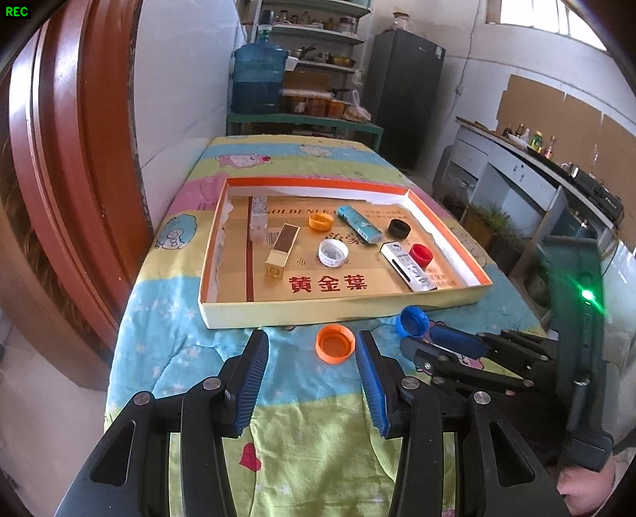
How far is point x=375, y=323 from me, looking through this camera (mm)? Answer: 211
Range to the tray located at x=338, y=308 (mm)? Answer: 191
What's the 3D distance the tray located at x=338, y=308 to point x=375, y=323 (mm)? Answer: 45
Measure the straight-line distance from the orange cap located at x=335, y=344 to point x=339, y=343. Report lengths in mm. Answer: 3
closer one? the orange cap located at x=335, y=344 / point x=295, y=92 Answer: orange cap located at x=335, y=344
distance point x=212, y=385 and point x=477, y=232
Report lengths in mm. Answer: 1556
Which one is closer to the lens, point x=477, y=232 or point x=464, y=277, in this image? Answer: point x=464, y=277
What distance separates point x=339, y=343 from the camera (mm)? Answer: 189
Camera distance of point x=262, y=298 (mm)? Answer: 213
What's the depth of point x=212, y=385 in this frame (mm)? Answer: 74
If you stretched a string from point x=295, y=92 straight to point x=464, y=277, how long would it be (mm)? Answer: 1197
